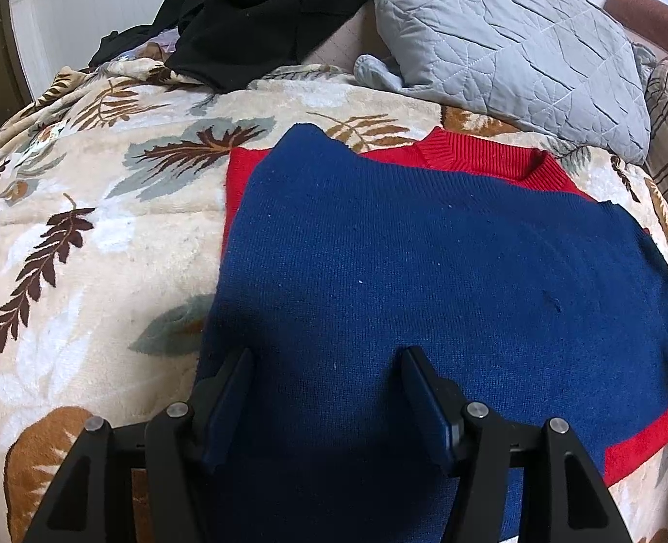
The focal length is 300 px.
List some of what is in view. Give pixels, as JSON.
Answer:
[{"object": "grey quilted pillow", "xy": [511, 39]}, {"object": "red band", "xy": [655, 432]}]

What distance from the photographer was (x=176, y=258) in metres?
0.163

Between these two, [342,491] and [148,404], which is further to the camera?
[148,404]

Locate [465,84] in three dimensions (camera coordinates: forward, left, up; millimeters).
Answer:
(266, -152, 212)

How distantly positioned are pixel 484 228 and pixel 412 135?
0.154 metres

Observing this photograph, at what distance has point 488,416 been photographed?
6.8 cm

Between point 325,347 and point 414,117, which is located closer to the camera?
point 325,347

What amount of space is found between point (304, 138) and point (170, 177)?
0.114 meters

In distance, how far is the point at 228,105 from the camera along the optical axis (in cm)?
29.2

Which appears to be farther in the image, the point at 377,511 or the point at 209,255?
the point at 209,255

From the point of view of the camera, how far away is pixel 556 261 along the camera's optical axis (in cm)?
15.2

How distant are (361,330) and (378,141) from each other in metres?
0.200

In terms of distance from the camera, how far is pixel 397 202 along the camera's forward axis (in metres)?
0.168

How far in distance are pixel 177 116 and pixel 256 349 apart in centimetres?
31.8

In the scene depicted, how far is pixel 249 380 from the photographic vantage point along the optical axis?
0.102 meters

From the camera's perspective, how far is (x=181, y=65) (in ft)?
1.032

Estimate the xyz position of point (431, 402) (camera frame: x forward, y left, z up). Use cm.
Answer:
(7.9, -3.0, -3.9)

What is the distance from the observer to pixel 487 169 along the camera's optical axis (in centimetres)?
23.7
